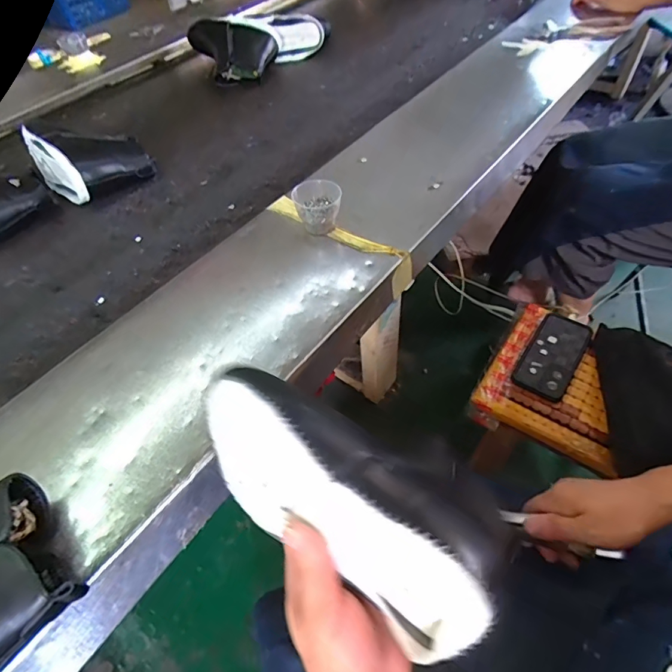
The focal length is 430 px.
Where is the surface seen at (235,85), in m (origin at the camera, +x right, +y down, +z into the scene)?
(-0.227, -0.567, 0.964)

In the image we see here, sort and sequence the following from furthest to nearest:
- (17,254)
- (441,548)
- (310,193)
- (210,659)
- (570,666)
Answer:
(210,659), (17,254), (310,193), (570,666), (441,548)

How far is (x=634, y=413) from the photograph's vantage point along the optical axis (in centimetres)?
61.5

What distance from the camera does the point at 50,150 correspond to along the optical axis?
677mm

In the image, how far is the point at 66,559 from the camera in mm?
350

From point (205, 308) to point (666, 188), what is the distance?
83.3 cm

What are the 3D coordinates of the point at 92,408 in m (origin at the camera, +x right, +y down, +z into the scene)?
(-0.250, 0.074, 0.438)

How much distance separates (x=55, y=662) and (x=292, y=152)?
75.0 centimetres

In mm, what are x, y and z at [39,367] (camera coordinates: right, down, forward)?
(-368, 39, 527)

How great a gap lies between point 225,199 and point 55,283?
0.926ft

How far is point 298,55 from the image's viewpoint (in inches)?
40.33

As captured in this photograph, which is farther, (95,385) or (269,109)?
(269,109)

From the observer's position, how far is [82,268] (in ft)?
2.070

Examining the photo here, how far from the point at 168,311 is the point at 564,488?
473 millimetres

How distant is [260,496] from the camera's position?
0.296 m

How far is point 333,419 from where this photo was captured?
31.2 cm

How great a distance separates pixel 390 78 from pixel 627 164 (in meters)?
0.526

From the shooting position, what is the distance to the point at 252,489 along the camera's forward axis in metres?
0.298

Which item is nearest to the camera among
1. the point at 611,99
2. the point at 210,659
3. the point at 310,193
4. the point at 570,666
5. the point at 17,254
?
the point at 570,666

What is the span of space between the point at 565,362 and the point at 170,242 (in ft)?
2.118

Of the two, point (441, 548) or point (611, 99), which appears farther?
point (611, 99)

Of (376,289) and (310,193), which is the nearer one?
(376,289)

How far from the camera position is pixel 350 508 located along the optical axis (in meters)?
0.270
